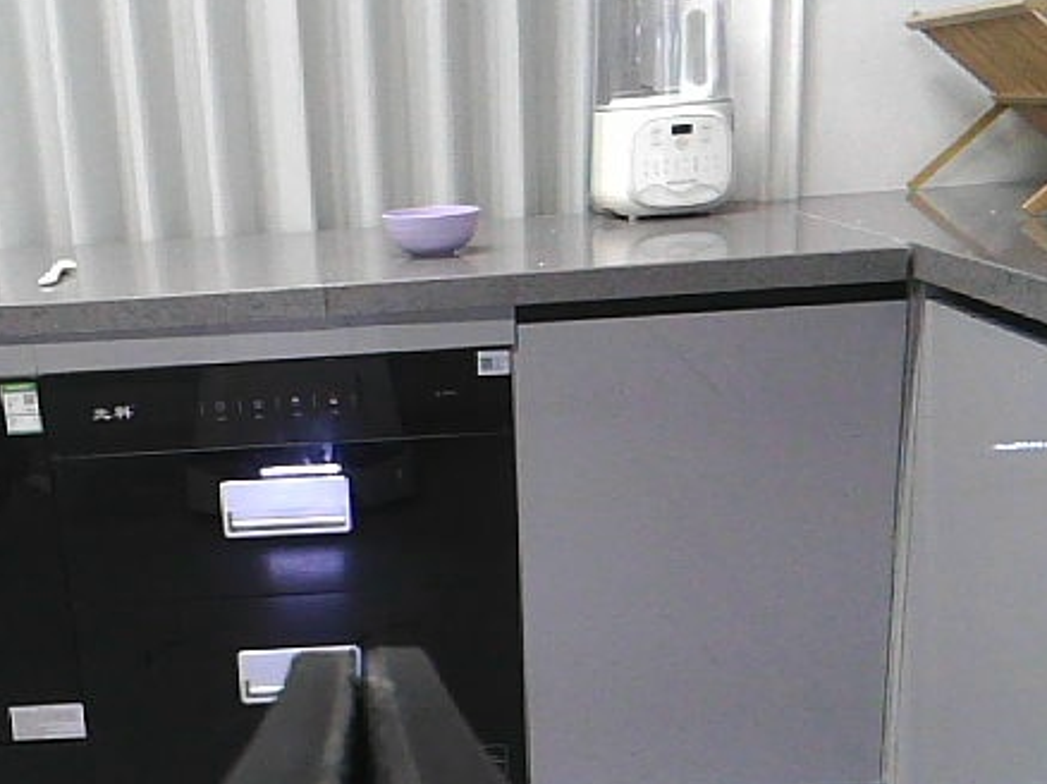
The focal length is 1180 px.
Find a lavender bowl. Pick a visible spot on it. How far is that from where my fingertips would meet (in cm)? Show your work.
Where the fingertips would meet: pixel (363, 735), depth ≈ 12.0 cm
Lavender bowl: pixel (433, 228), depth ≈ 152.5 cm
Forward = object depth − fingertip depth = 152.5 − 12.0 = 140.5 cm
Right of the fingertips ≈ 9.1 cm
Down from the fingertips ≈ -30.3 cm
Straight-line distance = √(forward² + right² + down²) = √(140.5² + 9.1² + (-30.3)²) = 144.0 cm
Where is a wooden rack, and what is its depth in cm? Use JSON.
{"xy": [1033, 72], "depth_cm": 165.6}
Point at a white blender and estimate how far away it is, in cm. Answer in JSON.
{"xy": [663, 99], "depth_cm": 177.6}
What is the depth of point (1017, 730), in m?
1.22
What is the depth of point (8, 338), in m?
1.44
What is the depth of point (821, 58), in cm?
188.6
